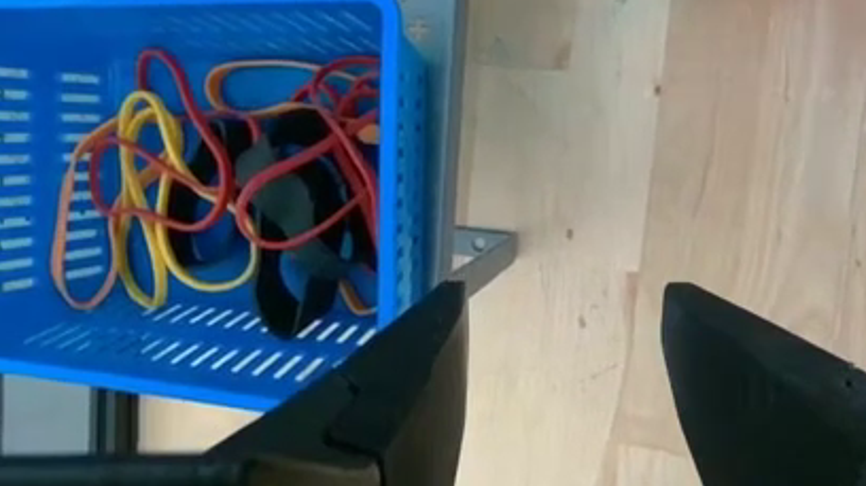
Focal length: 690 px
To bring the tool in line with the blue basket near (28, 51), nudge it left.
The blue basket lies ahead of the gripper tips, along the gripper axis, by 12.7 cm.
Judging by the wrist camera, the tool tip reaches alignment with the blue basket by moving up.
